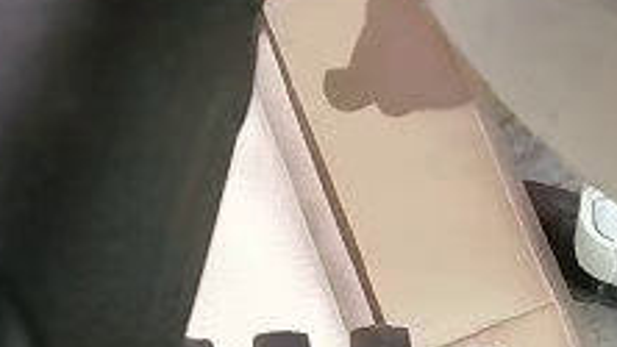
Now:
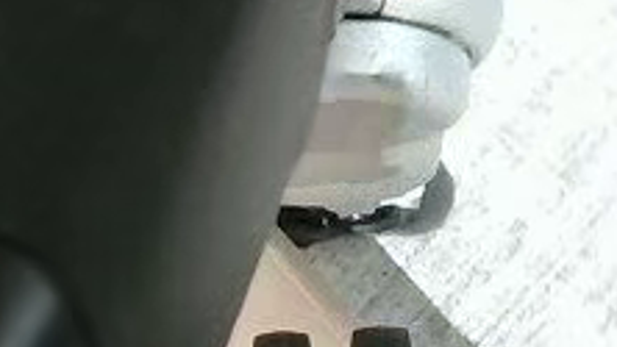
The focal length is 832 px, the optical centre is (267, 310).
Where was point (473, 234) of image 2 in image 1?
out of view
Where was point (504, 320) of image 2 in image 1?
out of view
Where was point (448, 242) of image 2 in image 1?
out of view
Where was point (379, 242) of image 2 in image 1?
out of view
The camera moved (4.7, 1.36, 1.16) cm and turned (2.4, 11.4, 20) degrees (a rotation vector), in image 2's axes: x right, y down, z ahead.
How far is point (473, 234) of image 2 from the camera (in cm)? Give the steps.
Same point in image 1: out of view, so can't triangulate
Estimated depth ≈ 53.1 cm
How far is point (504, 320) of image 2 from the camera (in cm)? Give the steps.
Same point in image 1: out of view, so can't triangulate
Estimated depth ≈ 53.3 cm
